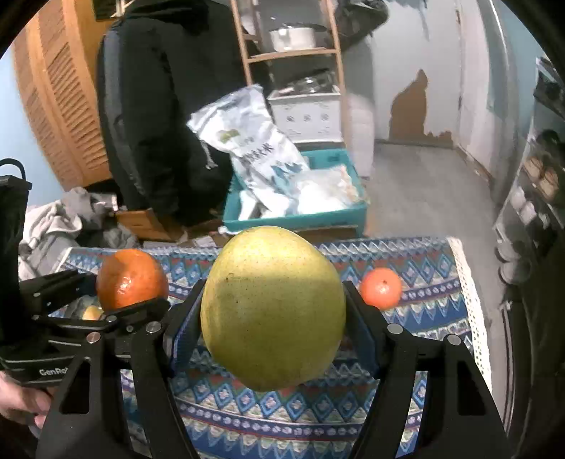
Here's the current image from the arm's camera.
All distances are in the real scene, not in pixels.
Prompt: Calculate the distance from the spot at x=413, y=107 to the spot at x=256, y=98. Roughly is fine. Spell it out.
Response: One hundred twenty-four centimetres

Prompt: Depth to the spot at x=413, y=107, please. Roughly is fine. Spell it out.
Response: One hundred fourteen centimetres

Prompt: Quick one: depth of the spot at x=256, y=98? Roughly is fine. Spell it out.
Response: Fifty-two centimetres

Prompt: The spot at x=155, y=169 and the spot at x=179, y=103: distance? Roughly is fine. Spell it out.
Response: Twenty centimetres

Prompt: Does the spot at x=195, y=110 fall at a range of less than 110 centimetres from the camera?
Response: Yep

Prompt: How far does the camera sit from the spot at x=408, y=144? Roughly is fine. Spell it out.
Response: One hundred thirty-four centimetres

